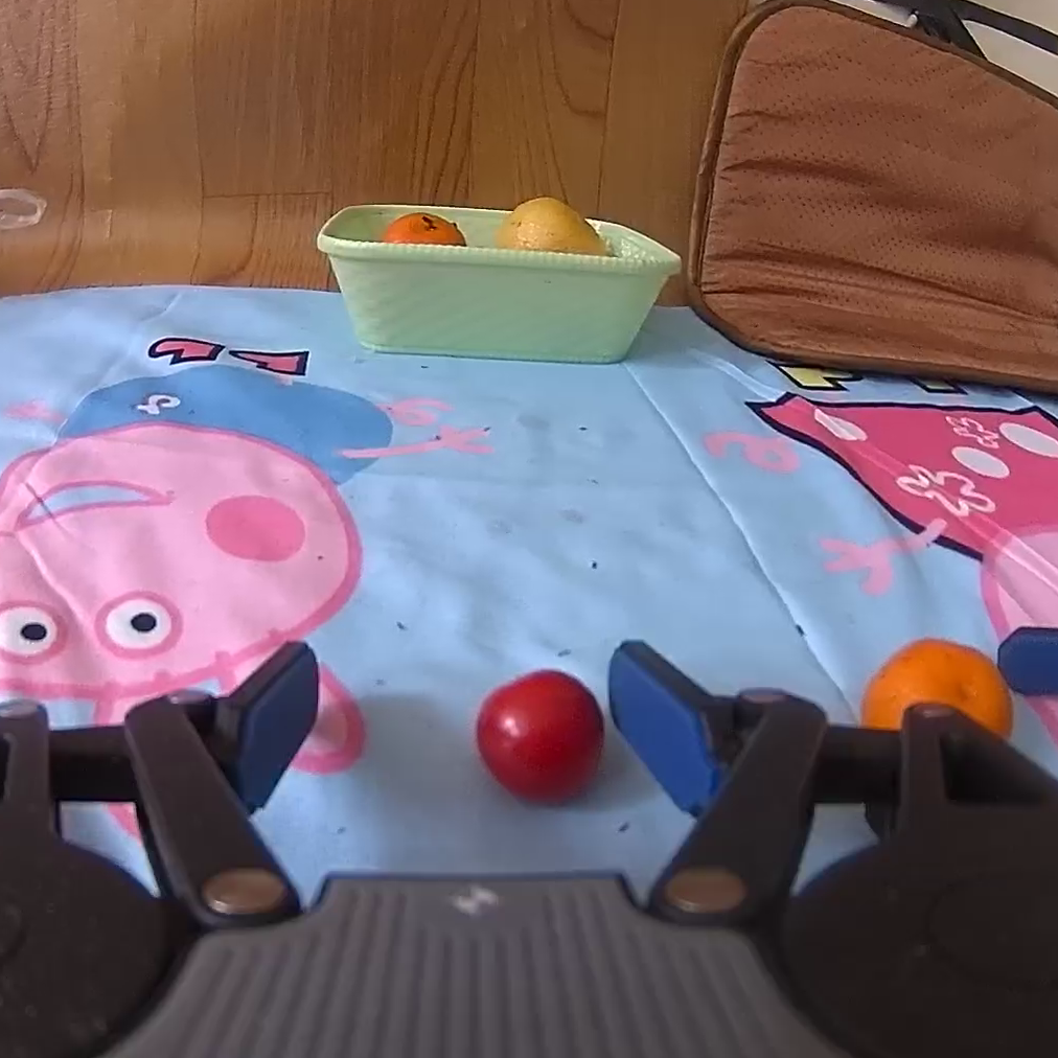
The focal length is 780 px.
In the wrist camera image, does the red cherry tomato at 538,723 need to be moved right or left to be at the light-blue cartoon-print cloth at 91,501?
left
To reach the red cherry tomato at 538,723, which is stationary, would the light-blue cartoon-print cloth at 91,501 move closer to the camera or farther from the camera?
closer
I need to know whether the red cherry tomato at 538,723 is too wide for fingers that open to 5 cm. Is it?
no
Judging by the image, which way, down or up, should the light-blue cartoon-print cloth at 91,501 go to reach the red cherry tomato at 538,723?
down
